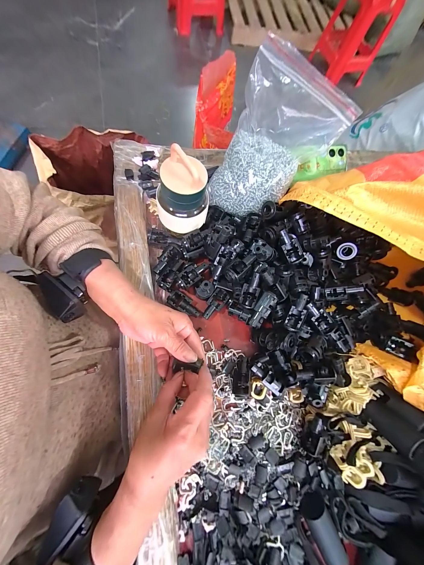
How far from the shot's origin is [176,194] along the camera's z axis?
0.250 meters

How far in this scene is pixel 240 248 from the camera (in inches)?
12.16

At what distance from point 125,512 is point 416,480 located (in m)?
0.356

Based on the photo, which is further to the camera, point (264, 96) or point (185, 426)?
point (264, 96)

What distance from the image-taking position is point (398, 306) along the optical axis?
375 millimetres

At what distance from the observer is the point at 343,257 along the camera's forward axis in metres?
0.316

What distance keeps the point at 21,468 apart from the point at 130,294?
158mm

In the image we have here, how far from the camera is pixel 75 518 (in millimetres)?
184

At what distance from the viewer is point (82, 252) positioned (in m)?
0.237

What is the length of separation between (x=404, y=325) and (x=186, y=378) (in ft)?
1.286

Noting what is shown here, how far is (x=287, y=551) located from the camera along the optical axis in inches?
9.60

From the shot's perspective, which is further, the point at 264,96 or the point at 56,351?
the point at 264,96

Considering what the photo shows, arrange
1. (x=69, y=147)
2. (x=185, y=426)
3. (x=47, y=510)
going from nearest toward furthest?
(x=185, y=426) → (x=47, y=510) → (x=69, y=147)

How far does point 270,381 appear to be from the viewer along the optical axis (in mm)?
275

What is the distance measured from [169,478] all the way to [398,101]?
1.157m

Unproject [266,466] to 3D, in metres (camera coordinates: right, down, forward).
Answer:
(0.072, 0.243, 0.261)

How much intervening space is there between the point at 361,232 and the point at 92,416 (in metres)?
0.510

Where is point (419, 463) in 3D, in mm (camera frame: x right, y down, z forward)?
(258, 225, 247)

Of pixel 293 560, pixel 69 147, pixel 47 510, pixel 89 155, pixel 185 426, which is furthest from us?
pixel 89 155

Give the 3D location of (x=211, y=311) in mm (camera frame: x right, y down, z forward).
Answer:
(-1, 45, 304)

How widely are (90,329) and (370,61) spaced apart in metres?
2.512

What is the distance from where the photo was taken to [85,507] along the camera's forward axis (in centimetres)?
18.8

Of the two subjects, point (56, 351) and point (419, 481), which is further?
point (419, 481)
